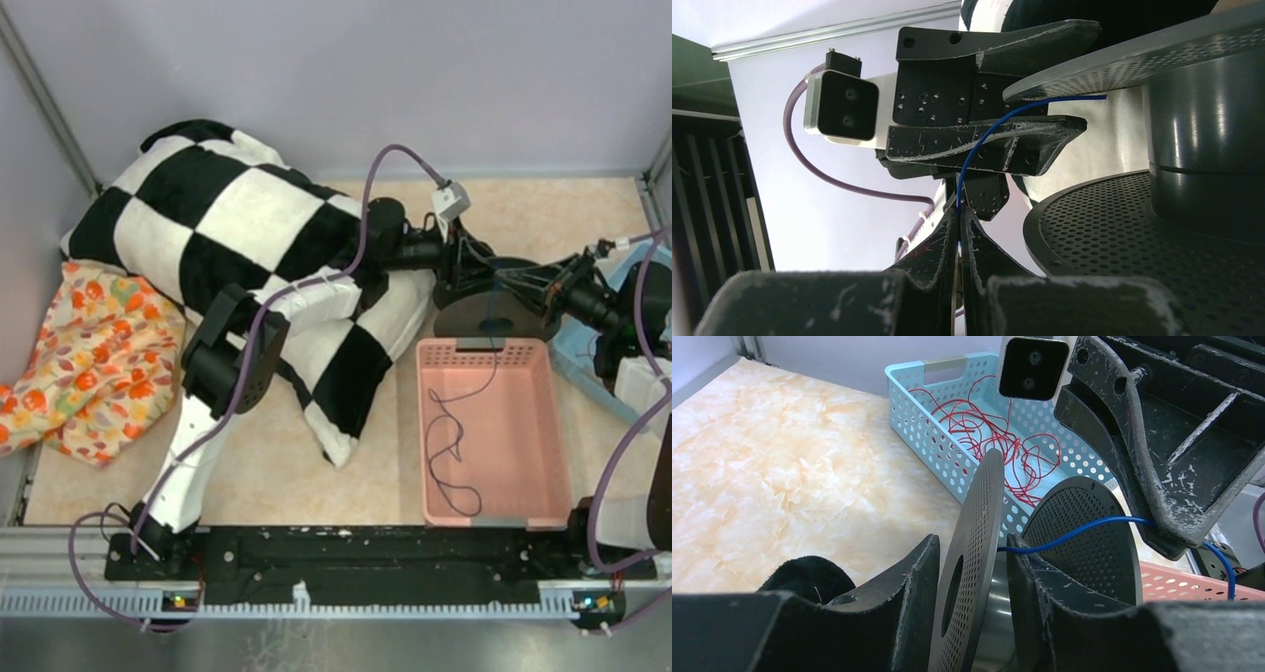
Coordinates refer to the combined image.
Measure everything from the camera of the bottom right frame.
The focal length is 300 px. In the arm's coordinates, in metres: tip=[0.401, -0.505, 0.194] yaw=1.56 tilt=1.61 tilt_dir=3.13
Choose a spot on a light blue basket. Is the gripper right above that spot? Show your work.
Light blue basket: at (931, 427)
Where the gripper would land: (973, 543)
Error right in the image ~ -0.032 m
Error up in the image ~ 0.219 m
Image right, in the arm's axes = (cos(yaw), sin(yaw)) = (cos(1.56), sin(1.56)) = (0.011, 1.000)
Image up, in the arm's axes = (-sin(yaw), cos(yaw)) = (-1.000, 0.011)
Move = error right * image right + error up * image up = -0.032 * (0.011, 1.000) + 0.219 * (-1.000, 0.011) = (-0.219, -0.030) m
New position = tip + move = (0.401, -0.505) + (-0.219, -0.030) = (0.182, -0.535) m
Distance to move = sqrt((-0.219)**2 + (-0.030)**2) = 0.221 m
Lined up (within 0.02 m)? 0.221 >= 0.02, so no
